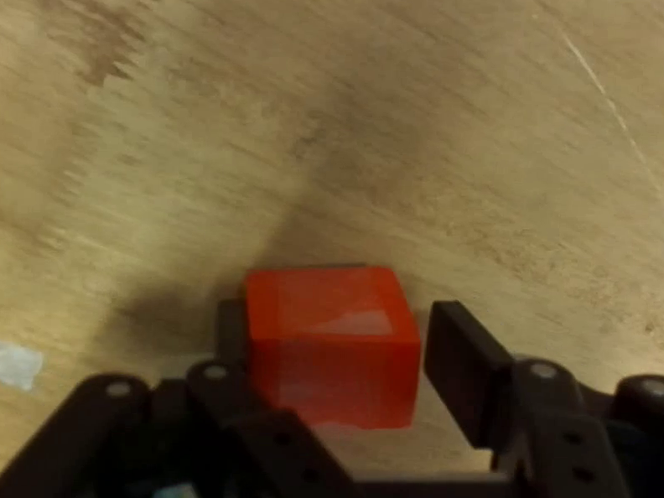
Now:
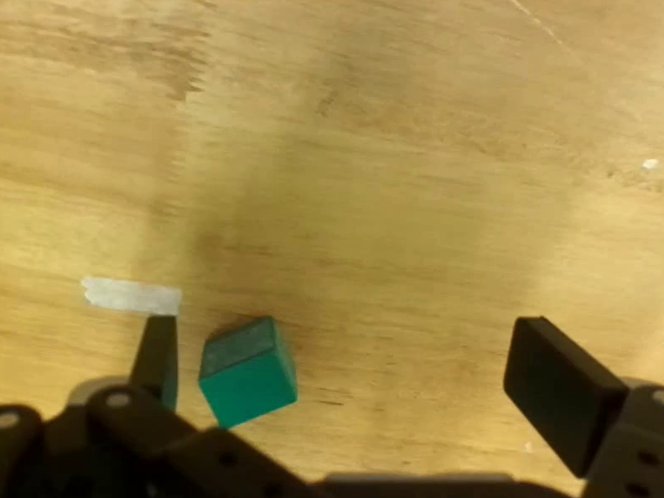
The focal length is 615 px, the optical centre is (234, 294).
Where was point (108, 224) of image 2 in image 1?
out of view
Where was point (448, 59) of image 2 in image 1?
[485, 127]
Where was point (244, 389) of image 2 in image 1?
out of view
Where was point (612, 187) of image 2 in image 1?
[645, 345]
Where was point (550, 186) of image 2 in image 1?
[570, 326]
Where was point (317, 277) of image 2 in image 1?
hidden
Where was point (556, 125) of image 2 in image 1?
[598, 249]
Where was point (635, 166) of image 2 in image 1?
out of view
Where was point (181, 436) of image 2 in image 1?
on the gripper
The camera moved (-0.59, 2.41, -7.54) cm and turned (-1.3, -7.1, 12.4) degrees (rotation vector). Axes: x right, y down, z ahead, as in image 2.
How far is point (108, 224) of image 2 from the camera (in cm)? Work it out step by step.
Same point in image 1: out of view, so can't triangulate
Depth: about 24.6 cm
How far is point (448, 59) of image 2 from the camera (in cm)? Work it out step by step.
Same point in image 1: (485, 127)
Lens distortion: small
With the camera's turn undone = (485, 127) rotated by (1.3, 7.1, -12.4) degrees = (534, 40)
Disparity in x = 534 - 448 = 86 px
Pixels from centre = 534 - 234 = 300 px
Depth = (focal length * move right - pixels from centre * move ahead) / disparity = (615 * (-0.59) - 300 * (-7.54)) / 86 = (-362.85 - (-2262)) / 86 = 1899.15 / 86 = 22.1 cm
